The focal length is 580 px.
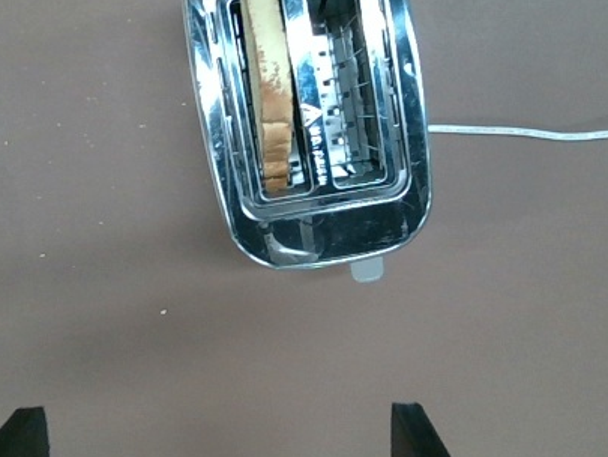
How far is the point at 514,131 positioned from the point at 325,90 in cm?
26.0

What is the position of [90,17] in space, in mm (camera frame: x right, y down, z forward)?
(-211, -209, 551)

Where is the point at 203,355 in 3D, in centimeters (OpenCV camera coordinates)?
(-10.8, 13.5, 62.0)

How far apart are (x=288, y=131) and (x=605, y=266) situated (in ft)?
1.37

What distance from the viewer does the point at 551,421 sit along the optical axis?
64.3 centimetres

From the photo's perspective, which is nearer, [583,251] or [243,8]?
[243,8]

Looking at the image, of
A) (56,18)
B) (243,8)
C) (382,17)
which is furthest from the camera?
(56,18)

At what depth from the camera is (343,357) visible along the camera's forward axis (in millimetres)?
624

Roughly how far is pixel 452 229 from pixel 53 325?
17.03 inches

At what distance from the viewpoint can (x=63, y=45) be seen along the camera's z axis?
55.6 cm

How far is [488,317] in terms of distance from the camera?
2.030 feet

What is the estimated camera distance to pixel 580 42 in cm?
56.8

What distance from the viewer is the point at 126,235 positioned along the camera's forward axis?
0.59 m

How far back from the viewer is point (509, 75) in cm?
57.2

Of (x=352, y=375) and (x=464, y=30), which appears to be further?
(x=352, y=375)

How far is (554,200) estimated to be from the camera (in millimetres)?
597

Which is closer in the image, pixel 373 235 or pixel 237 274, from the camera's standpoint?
pixel 373 235

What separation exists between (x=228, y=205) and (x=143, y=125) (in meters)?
0.21

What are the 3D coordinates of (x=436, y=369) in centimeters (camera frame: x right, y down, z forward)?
(13.7, 14.7, 62.8)

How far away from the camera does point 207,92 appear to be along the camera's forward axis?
1.300ft

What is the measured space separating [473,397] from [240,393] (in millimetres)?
247

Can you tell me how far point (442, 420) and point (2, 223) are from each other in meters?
0.51

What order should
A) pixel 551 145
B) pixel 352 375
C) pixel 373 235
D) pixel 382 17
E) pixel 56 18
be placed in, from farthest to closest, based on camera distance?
pixel 352 375
pixel 551 145
pixel 56 18
pixel 373 235
pixel 382 17
